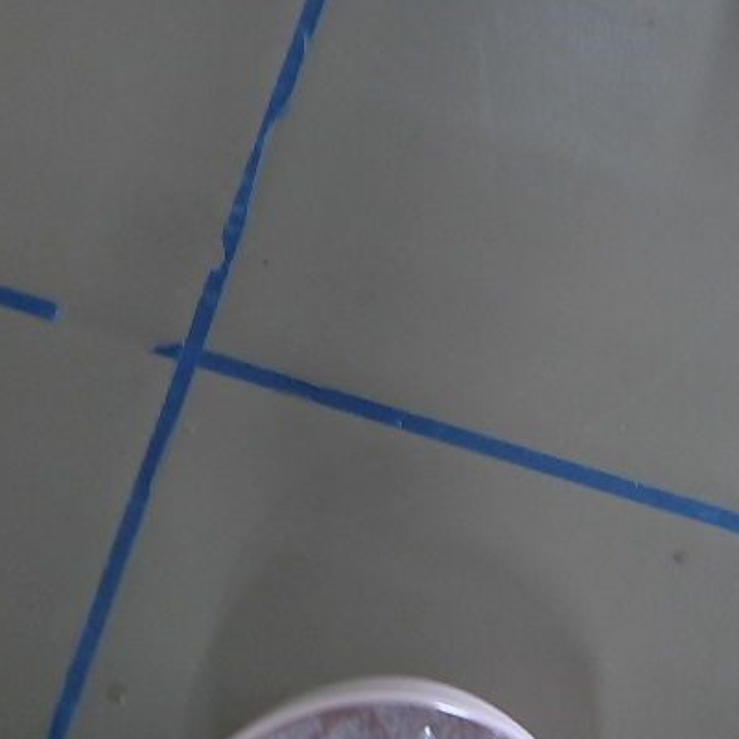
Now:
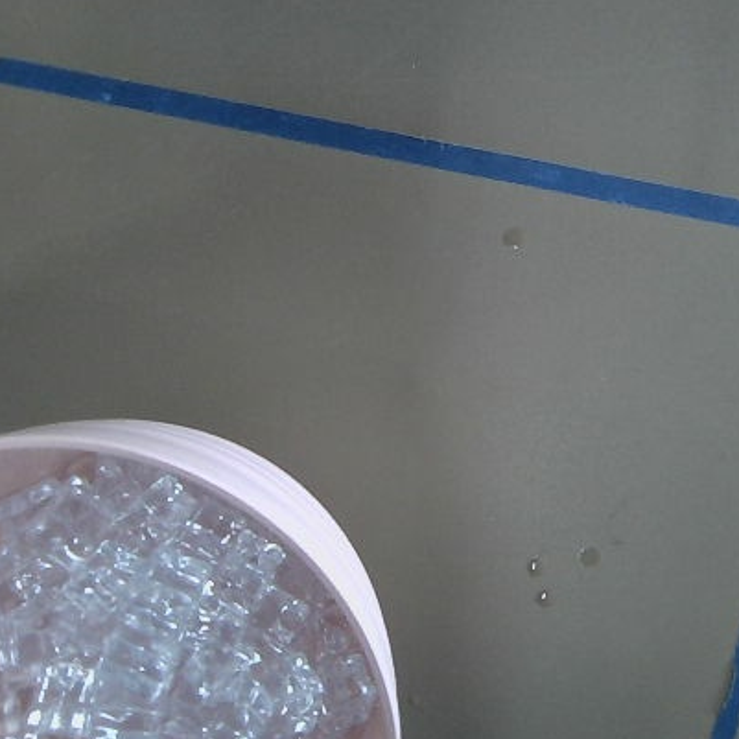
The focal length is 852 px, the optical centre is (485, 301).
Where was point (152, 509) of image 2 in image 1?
out of view
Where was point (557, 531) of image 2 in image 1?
out of view
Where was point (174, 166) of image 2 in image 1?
[439, 479]
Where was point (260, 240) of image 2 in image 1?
[494, 540]
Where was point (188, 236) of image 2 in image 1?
[441, 531]
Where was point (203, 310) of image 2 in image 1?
[442, 589]
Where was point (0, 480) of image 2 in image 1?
[294, 720]
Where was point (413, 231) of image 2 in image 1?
[608, 544]
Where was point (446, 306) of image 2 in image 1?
[626, 604]
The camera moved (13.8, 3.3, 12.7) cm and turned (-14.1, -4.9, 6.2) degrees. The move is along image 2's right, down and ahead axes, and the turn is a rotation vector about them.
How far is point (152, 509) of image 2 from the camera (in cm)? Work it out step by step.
Match in image 1: out of view, so can't triangulate
Depth ≈ 30.3 cm
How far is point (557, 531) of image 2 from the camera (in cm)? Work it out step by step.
Match in image 1: out of view, so can't triangulate
Depth ≈ 34.8 cm
